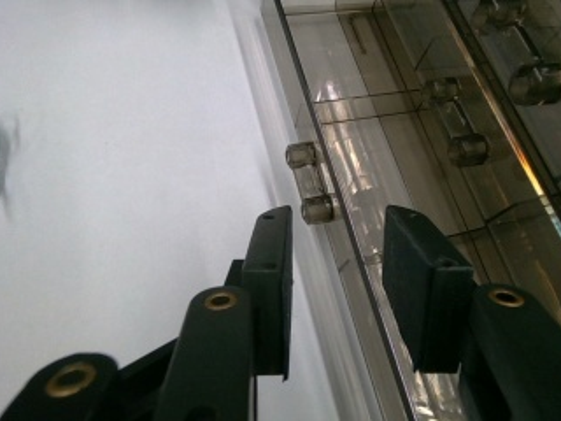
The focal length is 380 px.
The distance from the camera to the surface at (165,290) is 15.3 cm.
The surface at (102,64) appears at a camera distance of 18.9 cm.
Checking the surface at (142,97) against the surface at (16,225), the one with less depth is the surface at (16,225).
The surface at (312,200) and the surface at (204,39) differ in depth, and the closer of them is the surface at (312,200).
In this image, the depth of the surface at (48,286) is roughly 15.0 cm.
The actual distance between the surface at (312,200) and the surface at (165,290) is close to 6.8 cm.
